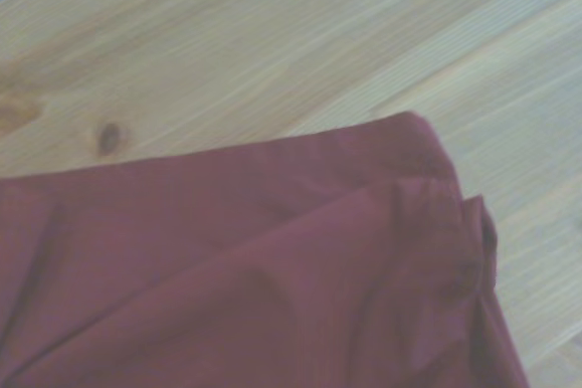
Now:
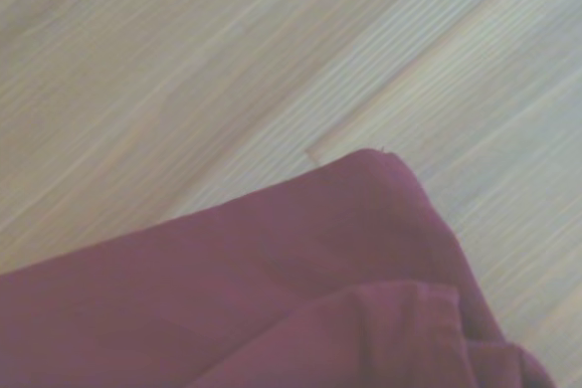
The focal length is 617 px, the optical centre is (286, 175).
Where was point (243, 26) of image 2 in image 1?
[344, 30]
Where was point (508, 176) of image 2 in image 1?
[490, 141]
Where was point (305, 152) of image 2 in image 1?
[371, 109]
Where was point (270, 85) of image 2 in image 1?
[356, 68]
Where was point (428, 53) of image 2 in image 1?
[455, 65]
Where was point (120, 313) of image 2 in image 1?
[246, 182]
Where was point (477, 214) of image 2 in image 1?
[469, 160]
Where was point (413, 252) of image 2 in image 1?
[427, 175]
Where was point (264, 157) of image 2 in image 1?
[346, 108]
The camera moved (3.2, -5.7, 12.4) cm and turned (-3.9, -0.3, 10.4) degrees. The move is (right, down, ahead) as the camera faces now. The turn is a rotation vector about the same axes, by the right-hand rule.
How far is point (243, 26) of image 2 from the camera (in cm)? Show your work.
Same point in image 1: (344, 30)
Lens distortion: small
Corrected for the turn = (344, 30) rotated by (3.9, 0.3, -10.4) degrees = (317, -24)
Parallax in x = 317 - 243 = 74 px
Pixels from centre = 317 - 286 = 31 px
Depth = (focal length × move right - pixels from centre × move ahead) / parallax = (617 × 3.2 - 31 × 12.4) / 74 = (1974.4 - 384.4) / 74 = 1590 / 74 = 21.5 cm
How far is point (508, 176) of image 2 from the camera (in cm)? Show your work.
Same point in image 1: (490, 141)
Lens distortion: small
Corrected for the turn = (490, 141) rotated by (3.9, 0.3, -10.4) degrees = (482, 62)
Parallax in y = 62 - 176 = -114 px
Pixels from centre = 62 - 175 = -113 px
Depth = (focal length × move down - pixels from centre × move ahead) / parallax = (617 × (-5.7) - (-113) × 12.4) / (-114) = (-3516.9 - (-1401.2)) / (-114) = -2115.7 / (-114) = 18.6 cm
